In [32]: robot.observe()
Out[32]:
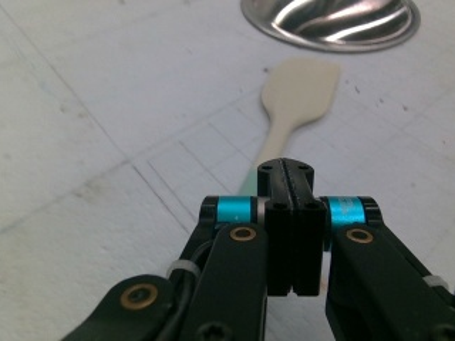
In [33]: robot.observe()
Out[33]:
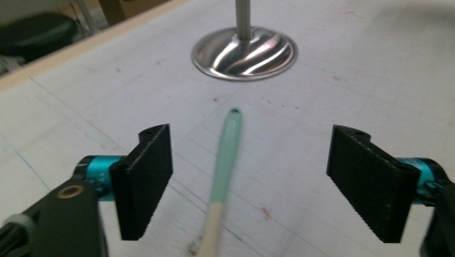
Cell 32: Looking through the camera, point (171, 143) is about 16.5 cm away.
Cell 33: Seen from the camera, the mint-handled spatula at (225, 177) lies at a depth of 19.6 cm.
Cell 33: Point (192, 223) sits 17.1 cm from the camera.
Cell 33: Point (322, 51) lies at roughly 31.9 cm from the camera.
